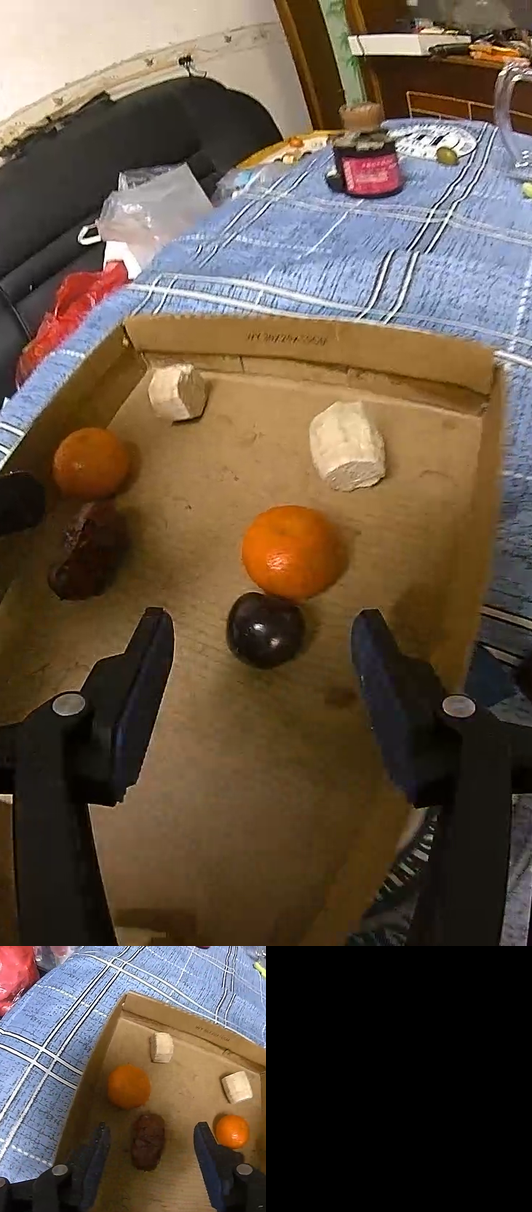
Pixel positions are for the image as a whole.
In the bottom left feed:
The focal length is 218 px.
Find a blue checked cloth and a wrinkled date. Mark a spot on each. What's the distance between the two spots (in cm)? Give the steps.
Blue checked cloth: at (19, 1058), depth ≈ 16.4 cm
Wrinkled date: at (148, 1146), depth ≈ 15.3 cm
Gap in the image plane ≈ 13.0 cm
Depth gap = 16.4 - 15.3 = 1.1 cm
Total distance = √(gap in the image plane² + depth gap²) = √(13.0² + 1.1²) = 13.0 cm
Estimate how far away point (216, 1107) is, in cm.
21.7
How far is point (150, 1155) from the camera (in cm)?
15.1
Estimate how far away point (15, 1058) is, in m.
0.16
